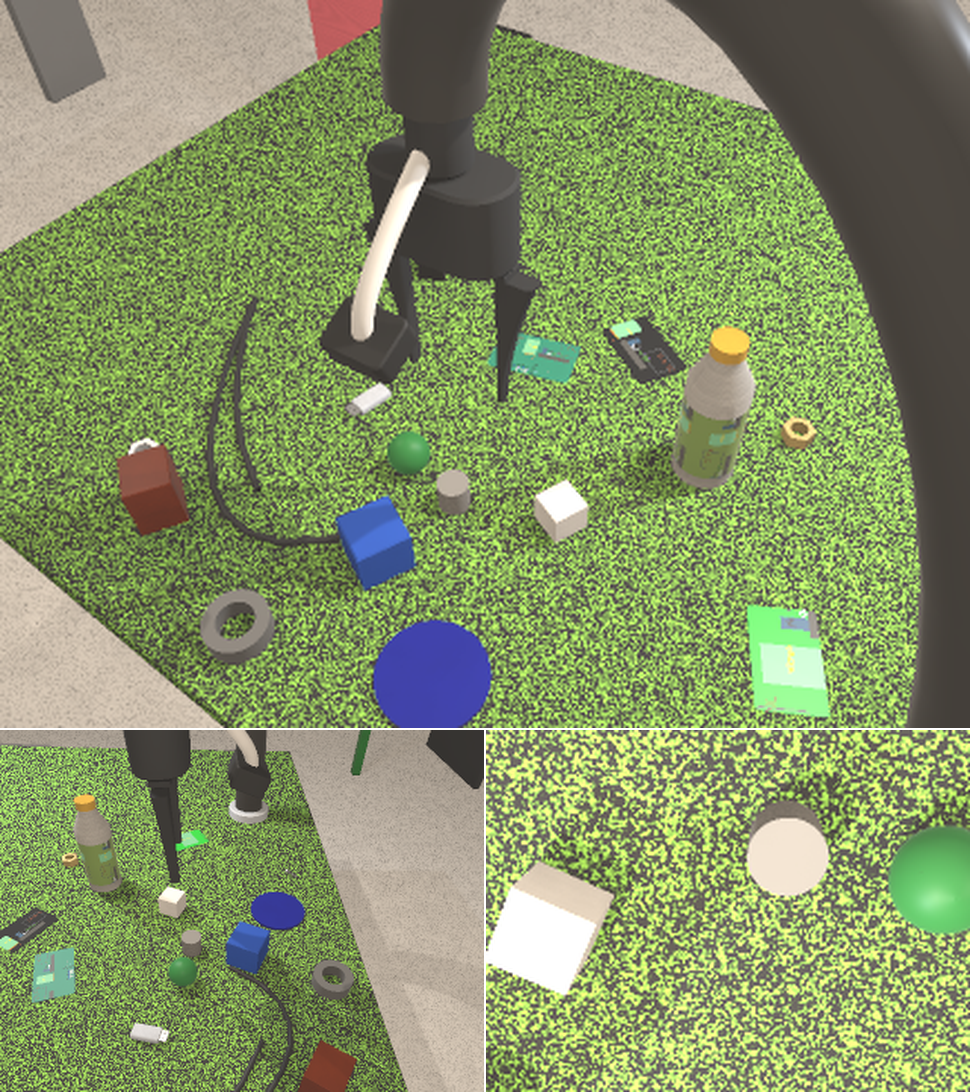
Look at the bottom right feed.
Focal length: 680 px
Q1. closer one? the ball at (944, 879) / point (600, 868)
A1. ball at (944, 879)

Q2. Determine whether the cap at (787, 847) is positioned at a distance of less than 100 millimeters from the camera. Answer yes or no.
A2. no

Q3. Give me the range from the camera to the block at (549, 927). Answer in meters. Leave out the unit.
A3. 0.248

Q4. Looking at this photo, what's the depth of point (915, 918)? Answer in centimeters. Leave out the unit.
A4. 23.8

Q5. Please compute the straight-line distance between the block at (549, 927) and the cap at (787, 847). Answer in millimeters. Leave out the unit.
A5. 91

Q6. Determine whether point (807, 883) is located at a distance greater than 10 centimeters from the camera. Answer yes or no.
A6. yes

